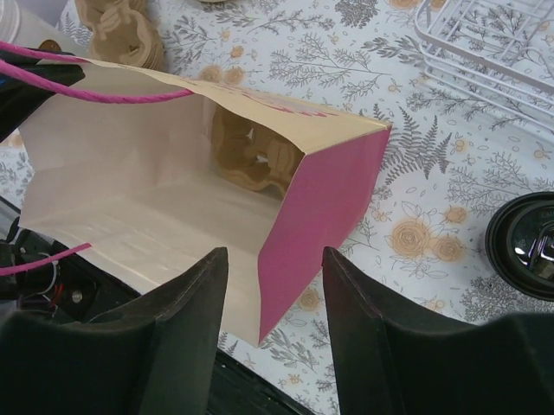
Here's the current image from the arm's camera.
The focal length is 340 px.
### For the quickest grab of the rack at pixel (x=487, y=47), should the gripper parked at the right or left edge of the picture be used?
Right

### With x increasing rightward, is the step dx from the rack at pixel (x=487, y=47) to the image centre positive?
No

